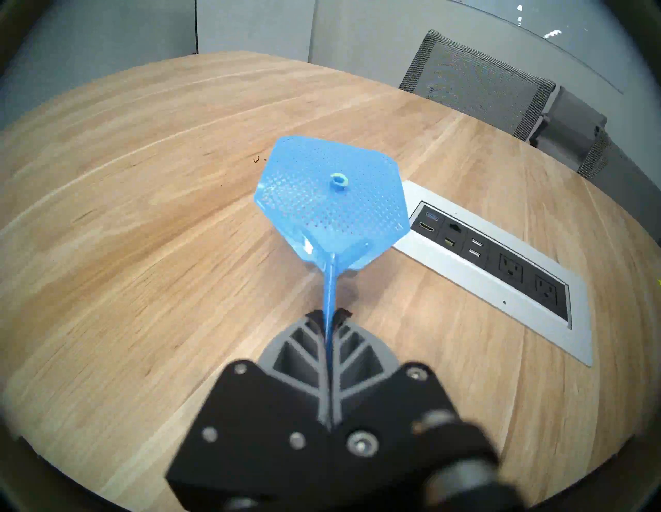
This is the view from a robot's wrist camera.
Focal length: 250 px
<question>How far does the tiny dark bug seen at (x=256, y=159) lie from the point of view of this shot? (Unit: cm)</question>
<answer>About 28.3cm.</answer>
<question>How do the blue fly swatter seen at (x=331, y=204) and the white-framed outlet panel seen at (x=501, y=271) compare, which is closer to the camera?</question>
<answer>The nearer one is the blue fly swatter.</answer>
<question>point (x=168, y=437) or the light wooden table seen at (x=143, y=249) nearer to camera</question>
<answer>The closer one is point (x=168, y=437).</answer>
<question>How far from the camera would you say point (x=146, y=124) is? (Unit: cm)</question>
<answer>About 31.1cm from the camera.</answer>
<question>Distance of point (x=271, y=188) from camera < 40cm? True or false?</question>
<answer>true</answer>
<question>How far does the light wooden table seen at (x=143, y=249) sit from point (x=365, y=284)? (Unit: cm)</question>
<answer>Best guess: 17.2cm.</answer>
